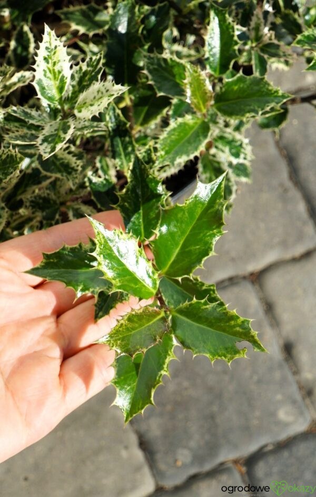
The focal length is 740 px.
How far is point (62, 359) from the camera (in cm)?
44.1
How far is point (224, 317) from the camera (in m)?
0.353
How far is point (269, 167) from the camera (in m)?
0.661
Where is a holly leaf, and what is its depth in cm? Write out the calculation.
Pixel: (189, 230)
Opposite edges: (163, 273), (223, 174)
Span in pixels = sqrt((223 - 163)^2 + (273 - 174)^2) = 116 px
Real span ≈ 5.8 cm
Depth = focal length * real span / span in pixels = 740 * 5.8 / 116 = 37.0 cm
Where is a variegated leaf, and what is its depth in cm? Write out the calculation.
Pixel: (51, 70)
Opposite edges: (47, 26), (52, 107)
Span in pixels = sqrt((52 - 47)^2 + (107 - 26)^2) = 81 px
Real span ≈ 4.1 cm
Depth = focal length * real span / span in pixels = 740 * 4.1 / 81 = 37.5 cm
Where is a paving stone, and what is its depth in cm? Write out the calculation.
Pixel: (221, 404)
Opposite edges: (155, 470), (278, 349)
Span in pixels = sqrt((278 - 155)^2 + (470 - 349)^2) = 173 px
Real span ≈ 14.3 cm
Depth = focal length * real span / span in pixels = 740 * 14.3 / 173 = 61.2 cm
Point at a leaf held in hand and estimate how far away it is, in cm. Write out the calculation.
Pixel: (124, 262)
Opposite edges: (90, 220), (152, 295)
Span in pixels = sqrt((152 - 90)^2 + (295 - 220)^2) = 97 px
Real span ≈ 4.7 cm
Depth = focal length * real span / span in pixels = 740 * 4.7 / 97 = 35.9 cm
